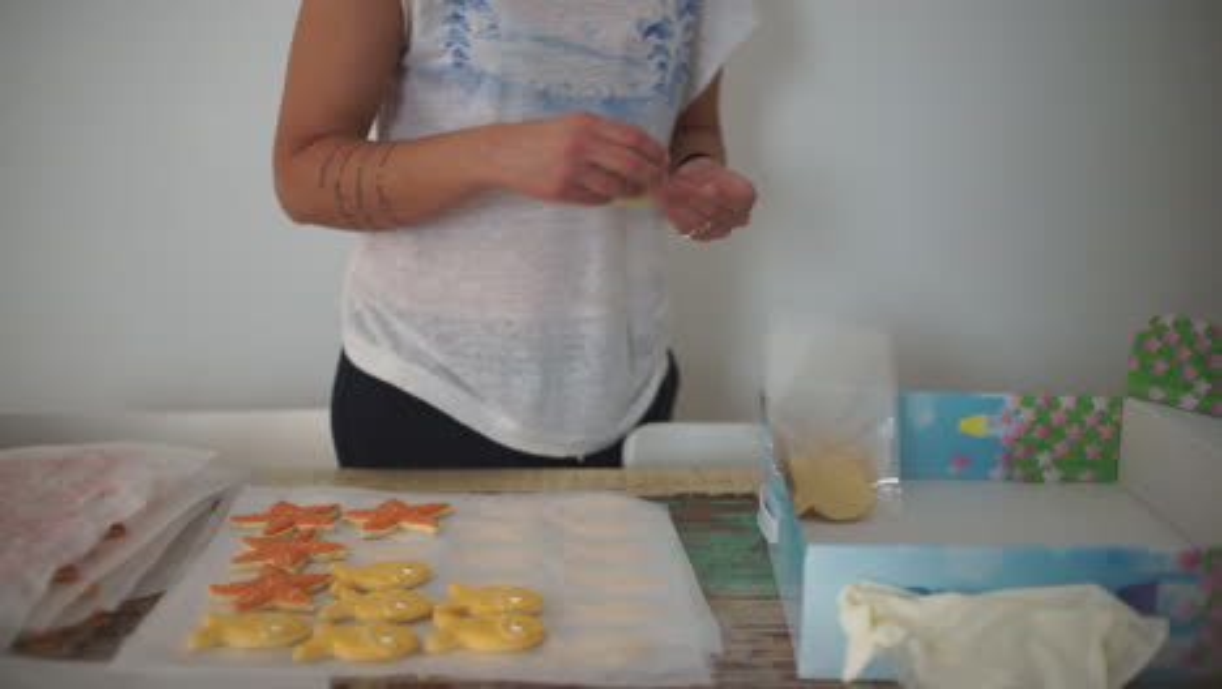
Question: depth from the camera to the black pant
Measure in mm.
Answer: Around 1316 mm.

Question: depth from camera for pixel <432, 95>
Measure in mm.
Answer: Close to 1267 mm.

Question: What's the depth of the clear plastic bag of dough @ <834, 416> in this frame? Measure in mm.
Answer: 1169 mm or so.

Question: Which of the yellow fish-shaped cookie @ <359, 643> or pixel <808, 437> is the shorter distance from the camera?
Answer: Closer: the yellow fish-shaped cookie @ <359, 643>

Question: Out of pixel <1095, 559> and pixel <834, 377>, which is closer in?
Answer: Pixel <1095, 559> is closest.

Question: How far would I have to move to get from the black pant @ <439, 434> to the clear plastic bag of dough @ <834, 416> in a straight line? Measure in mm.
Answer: The distance is about 362 mm.

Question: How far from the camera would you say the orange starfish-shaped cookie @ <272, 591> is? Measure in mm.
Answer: Maybe 1007 mm.

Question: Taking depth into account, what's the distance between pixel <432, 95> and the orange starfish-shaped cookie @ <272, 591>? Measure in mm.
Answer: 470 mm

